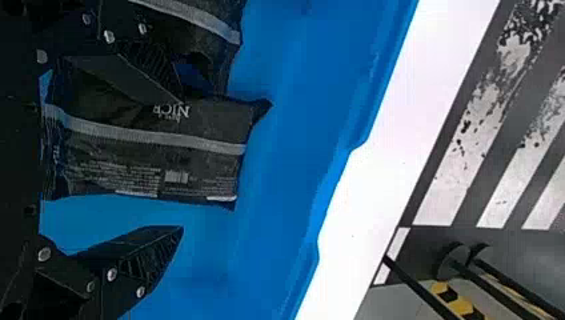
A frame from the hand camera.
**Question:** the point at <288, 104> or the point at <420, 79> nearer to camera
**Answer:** For the point at <288, 104> versus the point at <420, 79>, closer to the camera is the point at <288, 104>.

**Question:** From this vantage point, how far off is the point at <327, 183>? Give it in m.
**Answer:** From the lens, the point at <327, 183> is about 0.20 m away.

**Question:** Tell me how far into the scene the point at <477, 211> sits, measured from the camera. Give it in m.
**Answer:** Measured from the camera, the point at <477, 211> is 2.01 m away.

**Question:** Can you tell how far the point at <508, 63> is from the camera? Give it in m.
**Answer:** The picture puts the point at <508, 63> at a depth of 1.54 m.

